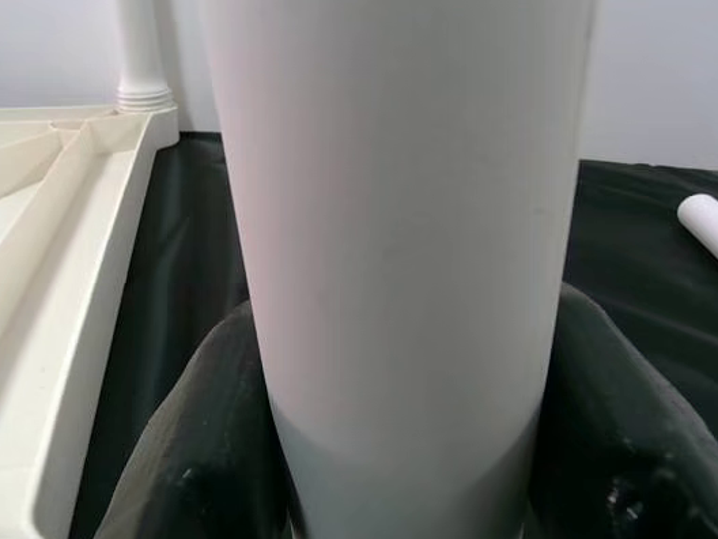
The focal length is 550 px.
Please report the distance between the lens and pixel (x=475, y=374). [inches] Tell me briefly. -> Roughly 2.2 inches from the viewpoint.
How far is pixel (x=186, y=428) from me, looking through this camera (inches)? Tell me briefly. -> Close to 2.3 inches.
Are the camera and pixel (x=477, y=486) less than 1.9 inches apart? -> no
For this image, determine the depth of pixel (x=424, y=520). [inches] Answer in a sentence. -> It's roughly 2.5 inches from the lens.
